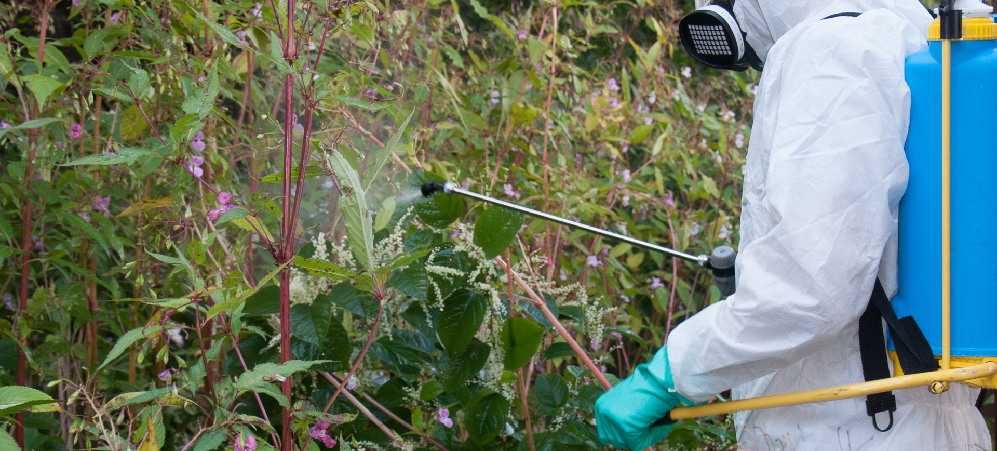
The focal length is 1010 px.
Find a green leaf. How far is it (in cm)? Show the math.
Location: (355, 212)
Opposite edges: (338, 150), (371, 272)
Size in pixels = √((371 − 338)² + (272 − 150)²) = 126 px
Real size ≈ 14.4 cm
Distance = focal length × real size / size in pixels = 1010 × 14.4 / 126 = 115.4 cm
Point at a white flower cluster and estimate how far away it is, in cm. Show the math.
Location: (310, 281)
Opposite edges: (300, 302), (324, 234)
Size in pixels = √((324 − 300)² + (302 − 234)²) = 72 px
Real size ≈ 11.3 cm
Distance = focal length × real size / size in pixels = 1010 × 11.3 / 72 = 158.5 cm
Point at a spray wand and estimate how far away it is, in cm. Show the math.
Location: (706, 262)
Opposite edges: (422, 187), (733, 270)
Size in pixels = √((733 − 422)² + (270 − 187)²) = 322 px
Real size ≈ 46.2 cm
Distance = focal length × real size / size in pixels = 1010 × 46.2 / 322 = 144.9 cm
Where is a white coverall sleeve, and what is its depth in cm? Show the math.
Location: (809, 208)
Opposite edges: (731, 387), (877, 28)
Size in pixels = √((877 − 731)² + (387 − 28)²) = 388 px
Real size ≈ 46.5 cm
Distance = focal length × real size / size in pixels = 1010 × 46.5 / 388 = 121.0 cm
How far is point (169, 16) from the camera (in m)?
1.709
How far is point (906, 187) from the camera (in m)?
1.221
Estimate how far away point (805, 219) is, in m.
1.187
